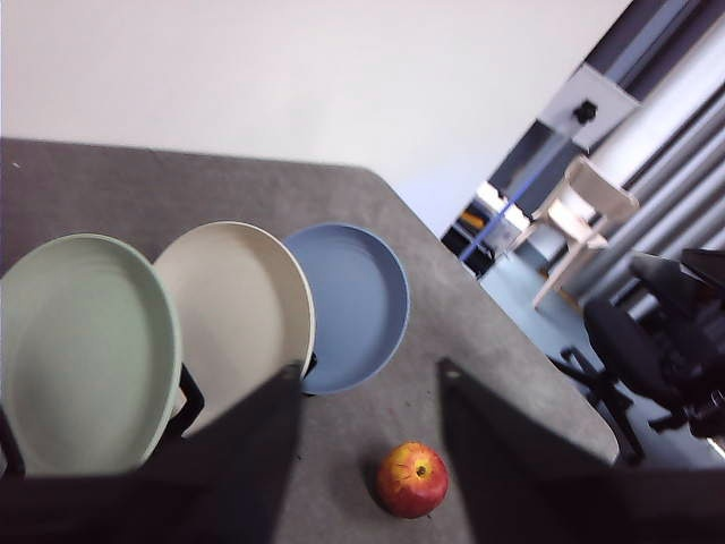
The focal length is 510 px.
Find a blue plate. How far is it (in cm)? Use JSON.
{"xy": [356, 277], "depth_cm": 59.1}
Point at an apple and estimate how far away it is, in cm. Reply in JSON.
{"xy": [411, 475], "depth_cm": 52.0}
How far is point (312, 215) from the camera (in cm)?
89.8
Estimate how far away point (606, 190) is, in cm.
232.0
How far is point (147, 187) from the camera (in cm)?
72.8
